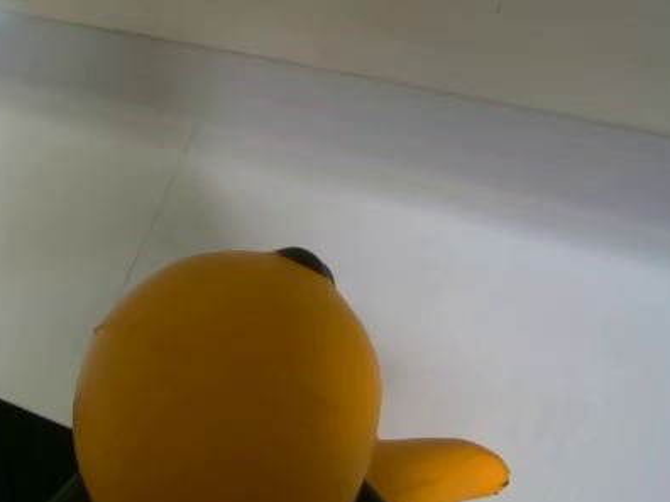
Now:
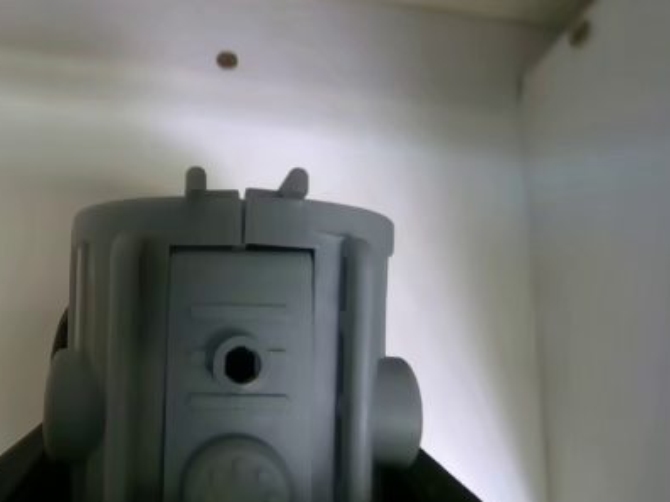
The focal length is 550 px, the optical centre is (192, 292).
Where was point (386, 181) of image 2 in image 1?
out of view
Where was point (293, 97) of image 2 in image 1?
out of view
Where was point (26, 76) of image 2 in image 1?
[649, 236]
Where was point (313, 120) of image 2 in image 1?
out of view
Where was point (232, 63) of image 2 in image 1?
out of view
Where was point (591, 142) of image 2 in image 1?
out of view
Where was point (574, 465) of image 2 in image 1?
out of view
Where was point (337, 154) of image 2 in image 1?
out of view
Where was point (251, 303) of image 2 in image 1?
out of view
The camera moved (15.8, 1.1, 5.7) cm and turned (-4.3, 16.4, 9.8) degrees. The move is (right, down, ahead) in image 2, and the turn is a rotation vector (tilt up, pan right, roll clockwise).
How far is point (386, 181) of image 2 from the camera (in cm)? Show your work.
Same point in image 1: out of view, so can't triangulate
Depth by eye ≈ 18.0 cm
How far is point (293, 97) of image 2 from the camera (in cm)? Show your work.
Same point in image 1: out of view, so can't triangulate
Depth by eye ≈ 18.9 cm
